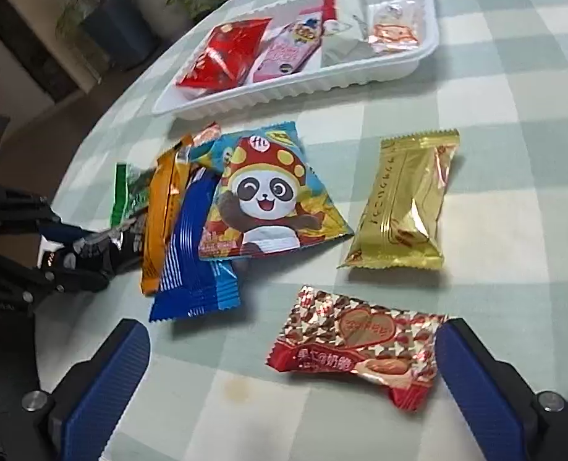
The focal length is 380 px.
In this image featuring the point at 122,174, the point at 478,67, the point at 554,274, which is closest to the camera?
the point at 554,274

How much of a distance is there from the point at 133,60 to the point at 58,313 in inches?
100.03

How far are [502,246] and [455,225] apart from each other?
0.089 feet

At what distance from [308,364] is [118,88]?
2632mm

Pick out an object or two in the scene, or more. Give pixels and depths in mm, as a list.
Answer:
- white tray (351, 80): 266 mm
- gold packet (406, 203): 169 mm
- panda packet (271, 197): 195 mm
- red heart-print candy (357, 340): 149 mm

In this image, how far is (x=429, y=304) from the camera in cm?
15.8

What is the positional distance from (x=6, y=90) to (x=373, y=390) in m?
4.127

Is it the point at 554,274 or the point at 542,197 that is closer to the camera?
the point at 554,274

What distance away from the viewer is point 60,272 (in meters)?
0.241

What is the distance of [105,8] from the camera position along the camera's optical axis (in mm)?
1939

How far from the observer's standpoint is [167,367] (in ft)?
0.656

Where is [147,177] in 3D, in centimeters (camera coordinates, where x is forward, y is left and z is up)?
(29.8, 11.3, 4.4)

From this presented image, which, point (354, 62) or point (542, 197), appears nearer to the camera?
point (542, 197)

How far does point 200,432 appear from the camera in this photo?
167mm

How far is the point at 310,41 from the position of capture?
13.20 inches

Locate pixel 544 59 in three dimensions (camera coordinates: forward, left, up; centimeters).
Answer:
(20.4, -18.8, 12.1)

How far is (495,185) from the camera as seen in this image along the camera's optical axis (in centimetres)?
17.5

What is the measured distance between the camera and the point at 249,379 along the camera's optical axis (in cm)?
17.4
